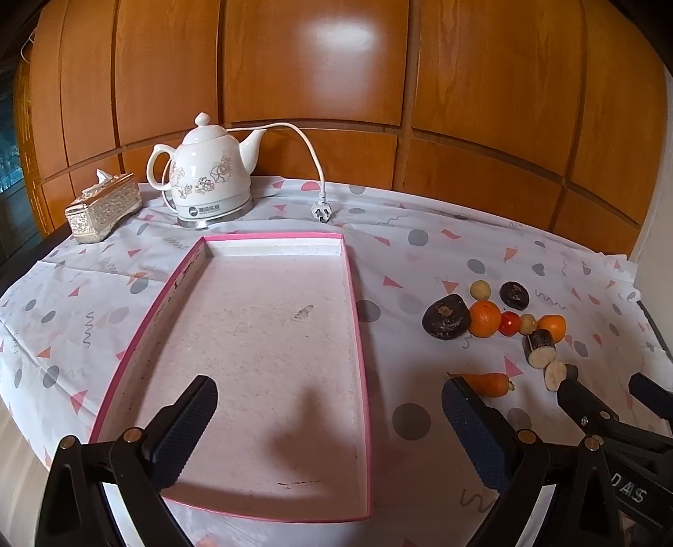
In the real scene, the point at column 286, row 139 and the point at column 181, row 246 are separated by 299 mm, point to point.
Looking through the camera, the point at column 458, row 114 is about 405 mm away.
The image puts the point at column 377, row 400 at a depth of 184 mm.
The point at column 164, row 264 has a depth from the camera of 314 mm.
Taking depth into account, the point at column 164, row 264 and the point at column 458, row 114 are 550 mm apart.
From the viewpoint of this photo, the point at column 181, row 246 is 347 mm away.
